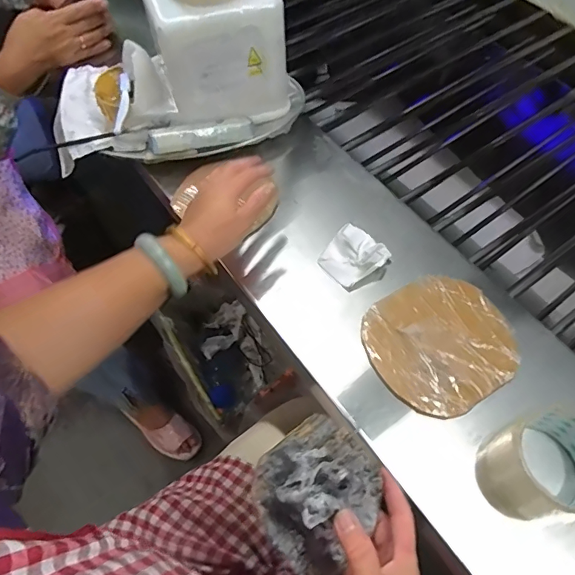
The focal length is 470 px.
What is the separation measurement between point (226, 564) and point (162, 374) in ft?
2.454

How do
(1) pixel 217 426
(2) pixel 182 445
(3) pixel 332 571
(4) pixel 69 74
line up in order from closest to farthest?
(3) pixel 332 571 < (4) pixel 69 74 < (1) pixel 217 426 < (2) pixel 182 445

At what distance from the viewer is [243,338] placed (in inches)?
38.54

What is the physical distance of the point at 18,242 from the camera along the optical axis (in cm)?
87.5

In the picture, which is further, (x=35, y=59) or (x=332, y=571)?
(x=35, y=59)

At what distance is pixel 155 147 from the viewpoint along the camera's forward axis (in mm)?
600

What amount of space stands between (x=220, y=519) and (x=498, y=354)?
34.2 cm

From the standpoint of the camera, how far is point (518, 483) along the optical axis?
1.399 feet

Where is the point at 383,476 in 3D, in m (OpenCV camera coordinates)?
(0.083, 0.163, 0.399)

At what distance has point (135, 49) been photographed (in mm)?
602

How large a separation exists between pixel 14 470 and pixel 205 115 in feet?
1.608

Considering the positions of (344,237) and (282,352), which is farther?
(282,352)

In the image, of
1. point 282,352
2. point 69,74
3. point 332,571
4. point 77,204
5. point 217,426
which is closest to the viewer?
point 332,571

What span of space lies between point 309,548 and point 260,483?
0.209 ft

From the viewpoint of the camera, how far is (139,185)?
131.4cm

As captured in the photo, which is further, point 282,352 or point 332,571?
point 282,352

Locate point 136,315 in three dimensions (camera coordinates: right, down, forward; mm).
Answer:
(-144, 27, 446)

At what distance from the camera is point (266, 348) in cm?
95.7

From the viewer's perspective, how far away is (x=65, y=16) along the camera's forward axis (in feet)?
2.369

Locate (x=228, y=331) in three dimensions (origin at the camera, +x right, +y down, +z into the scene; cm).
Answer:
(-12.3, 9.3, 98.2)

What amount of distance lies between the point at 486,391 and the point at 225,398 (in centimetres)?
49.6

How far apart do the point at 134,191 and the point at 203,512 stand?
102.5 cm

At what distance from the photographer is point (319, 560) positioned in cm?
36.6
